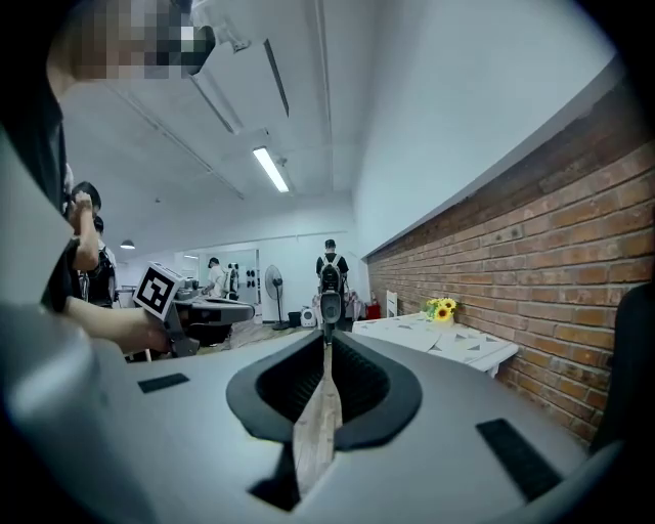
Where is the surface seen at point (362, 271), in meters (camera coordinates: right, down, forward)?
(0.771, 0.290, 3.486)

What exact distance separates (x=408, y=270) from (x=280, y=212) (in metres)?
3.360

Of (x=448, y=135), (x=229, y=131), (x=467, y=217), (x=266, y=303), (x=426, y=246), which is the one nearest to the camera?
(x=448, y=135)

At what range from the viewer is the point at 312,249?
3655 mm

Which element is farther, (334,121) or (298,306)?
(298,306)

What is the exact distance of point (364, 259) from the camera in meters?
3.353

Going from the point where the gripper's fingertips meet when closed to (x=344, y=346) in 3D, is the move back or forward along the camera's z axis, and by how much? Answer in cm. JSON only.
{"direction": "back", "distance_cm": 2.1}

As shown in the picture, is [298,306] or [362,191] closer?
[362,191]

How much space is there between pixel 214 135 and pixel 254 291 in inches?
134.32

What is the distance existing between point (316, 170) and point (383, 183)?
1.968m

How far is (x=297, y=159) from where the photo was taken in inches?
100.57

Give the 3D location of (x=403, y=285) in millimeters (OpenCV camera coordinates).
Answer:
(804, 280, 1562)

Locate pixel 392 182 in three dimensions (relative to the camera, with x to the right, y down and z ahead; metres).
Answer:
(0.567, -0.685, 1.249)

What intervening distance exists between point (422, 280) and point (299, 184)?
3.278 meters

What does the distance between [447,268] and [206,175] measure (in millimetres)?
4320

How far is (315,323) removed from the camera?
325.8 cm

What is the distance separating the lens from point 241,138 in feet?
6.249

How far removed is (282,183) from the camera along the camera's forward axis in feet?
9.363

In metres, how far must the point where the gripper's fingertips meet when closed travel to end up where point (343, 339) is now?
0.022

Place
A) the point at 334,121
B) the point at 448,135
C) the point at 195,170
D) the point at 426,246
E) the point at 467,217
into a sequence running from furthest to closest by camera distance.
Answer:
1. the point at 195,170
2. the point at 334,121
3. the point at 426,246
4. the point at 467,217
5. the point at 448,135

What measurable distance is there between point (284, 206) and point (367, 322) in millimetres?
3576

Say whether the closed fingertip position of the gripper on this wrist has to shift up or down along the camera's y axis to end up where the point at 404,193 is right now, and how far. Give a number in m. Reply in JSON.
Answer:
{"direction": "up", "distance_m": 0.549}

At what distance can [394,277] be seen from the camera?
5.967 feet

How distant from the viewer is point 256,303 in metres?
3.664

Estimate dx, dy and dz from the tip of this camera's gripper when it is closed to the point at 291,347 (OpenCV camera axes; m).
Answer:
(-0.016, 0.000, -0.022)

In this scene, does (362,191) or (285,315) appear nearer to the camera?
(362,191)

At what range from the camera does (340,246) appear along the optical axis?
3616mm
